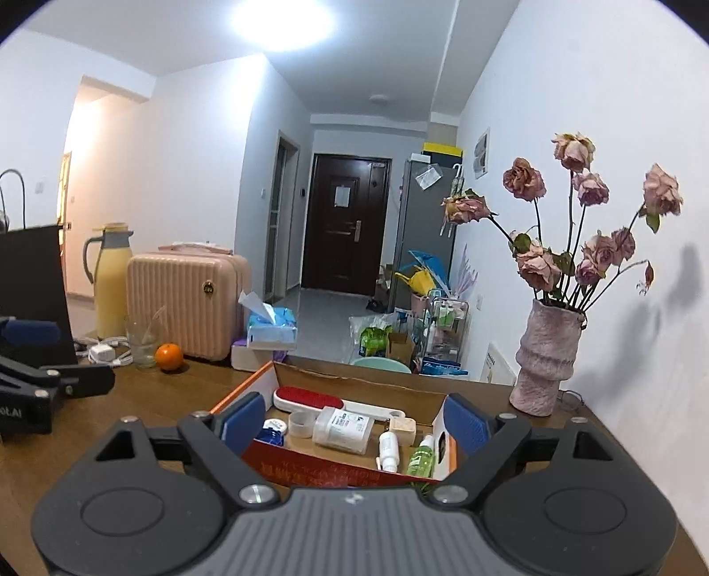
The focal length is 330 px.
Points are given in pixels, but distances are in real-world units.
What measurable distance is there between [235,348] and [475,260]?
1.89 m

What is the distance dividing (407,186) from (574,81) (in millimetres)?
2256

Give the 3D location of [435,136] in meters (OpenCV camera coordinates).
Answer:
(0.905, -2.101, 3.274)

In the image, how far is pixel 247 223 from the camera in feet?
9.76

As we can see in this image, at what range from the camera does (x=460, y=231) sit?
2.74m

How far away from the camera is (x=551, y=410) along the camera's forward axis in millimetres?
611

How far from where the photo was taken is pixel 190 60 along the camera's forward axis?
2.18 meters

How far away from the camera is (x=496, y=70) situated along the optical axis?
1611 millimetres

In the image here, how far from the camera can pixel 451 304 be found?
2.06m

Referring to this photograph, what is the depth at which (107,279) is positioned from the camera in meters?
0.66

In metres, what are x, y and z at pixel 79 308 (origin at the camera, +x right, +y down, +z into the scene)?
(-3.387, -0.143, 2.968)

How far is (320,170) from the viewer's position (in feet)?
14.99

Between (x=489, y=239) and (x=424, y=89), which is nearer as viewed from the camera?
(x=489, y=239)

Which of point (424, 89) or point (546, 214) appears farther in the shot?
point (424, 89)

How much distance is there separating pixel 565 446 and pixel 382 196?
4.89 meters

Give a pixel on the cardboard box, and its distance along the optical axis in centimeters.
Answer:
[337,472], 35.5 centimeters

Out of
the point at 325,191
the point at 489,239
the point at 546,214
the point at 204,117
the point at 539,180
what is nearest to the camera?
the point at 539,180

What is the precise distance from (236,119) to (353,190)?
2.40 metres
